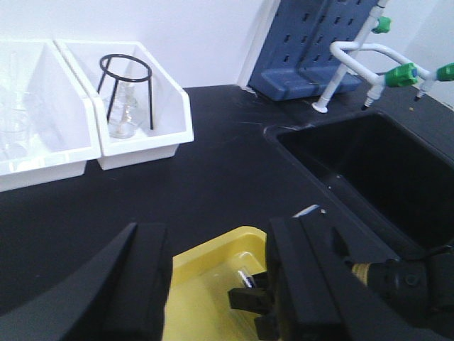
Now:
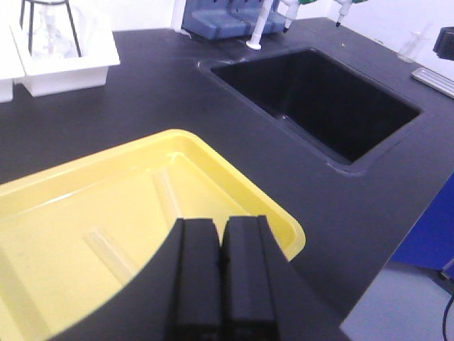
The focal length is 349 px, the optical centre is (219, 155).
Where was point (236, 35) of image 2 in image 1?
[303, 97]
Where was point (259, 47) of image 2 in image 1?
[325, 110]
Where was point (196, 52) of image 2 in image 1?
[261, 114]
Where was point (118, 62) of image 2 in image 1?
[191, 139]
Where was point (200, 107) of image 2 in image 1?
[267, 188]
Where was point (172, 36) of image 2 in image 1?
[238, 95]
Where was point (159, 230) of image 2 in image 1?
out of view
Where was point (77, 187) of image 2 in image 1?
hidden
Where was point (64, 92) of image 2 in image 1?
[134, 165]
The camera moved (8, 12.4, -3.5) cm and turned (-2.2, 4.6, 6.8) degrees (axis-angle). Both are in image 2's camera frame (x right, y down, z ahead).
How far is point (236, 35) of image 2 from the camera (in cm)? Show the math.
Match in image 1: (303, 97)
Lens distortion: small
Without the rotation = (303, 97) rotated by (2.2, -4.6, -6.8) degrees = (266, 76)
Disparity in y = 76 - 35 = 41 px
Pixels from centre = 76 - 155 = -79 px
Depth = (focal length · move down - pixels from centre · move ahead) / disparity = (349 · 12.4 - (-79) · (-3.5)) / 41 = (4327.6 - 276.5) / 41 = 4051.1 / 41 = 98.8 cm
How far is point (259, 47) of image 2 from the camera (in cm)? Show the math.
Match in image 1: (325, 110)
Lens distortion: small
Without the rotation = (325, 110) rotated by (2.2, -4.6, -6.8) degrees = (289, 87)
Disparity in y = 87 - 47 = 40 px
Pixels from centre = 87 - 155 = -68 px
Depth = (focal length · move down - pixels from centre · move ahead) / disparity = (349 · 12.4 - (-68) · (-3.5)) / 40 = (4327.6 - 238) / 40 = 4089.6 / 40 = 102.2 cm
